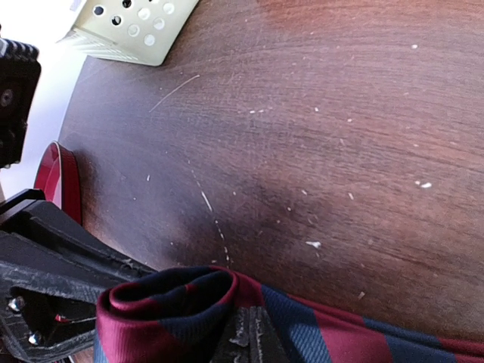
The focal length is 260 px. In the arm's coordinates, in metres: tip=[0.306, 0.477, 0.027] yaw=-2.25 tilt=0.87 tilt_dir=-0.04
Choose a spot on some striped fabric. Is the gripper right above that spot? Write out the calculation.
Striped fabric: pixel (138, 329)
Where the gripper would land: (249, 318)
Offset right in the picture ≈ 0.002 m
Offset up in the picture ≈ 0.008 m, after correcting for the viewing angle (in raw pixels, the point is below the landing spot)
Picture right, in the arm's axes = (cos(yaw), sin(yaw)) = (cos(-2.25), sin(-2.25)) = (-0.628, -0.778)
Picture up, in the arm's axes = (-sin(yaw), cos(yaw)) = (0.778, -0.628)
Move = offset right * picture right + offset up * picture up = 0.002 * (-0.628, -0.778) + 0.008 * (0.778, -0.628) = (0.005, -0.007) m
New position = tip + move = (0.306, 0.477) + (0.005, -0.007) = (0.311, 0.470) m
Distance to move = sqrt(0.005^2 + (-0.007)^2) = 0.009 m
Lined up (within 0.02 m)? 0.009 < 0.02, so yes
